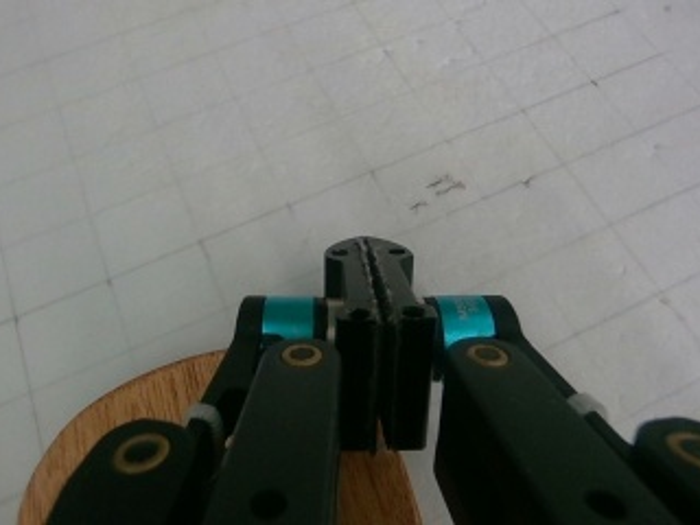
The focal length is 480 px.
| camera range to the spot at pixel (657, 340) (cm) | 11.4 |
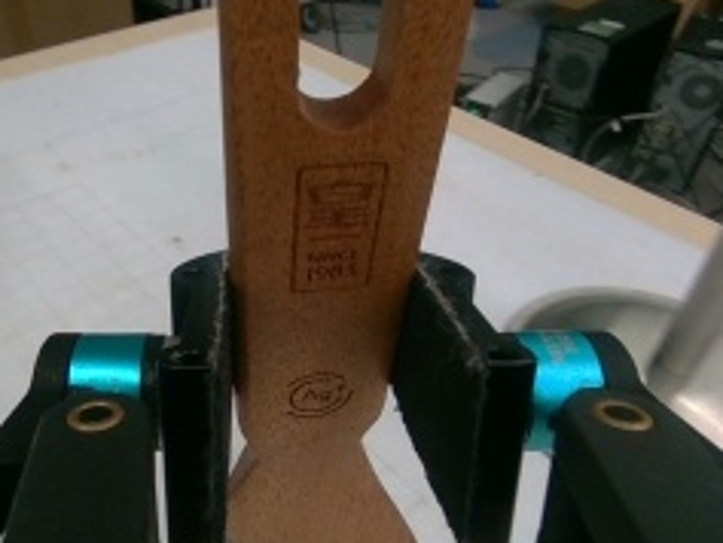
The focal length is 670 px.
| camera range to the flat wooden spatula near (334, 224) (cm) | 8.3 |
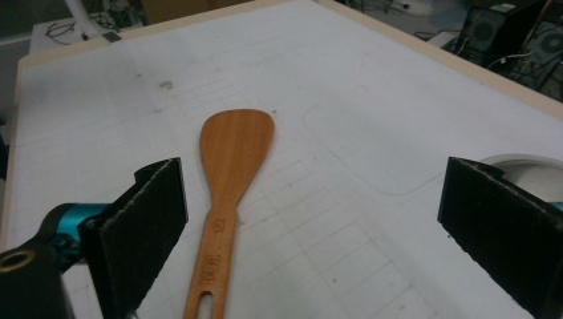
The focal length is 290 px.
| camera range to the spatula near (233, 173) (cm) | 26.2 |
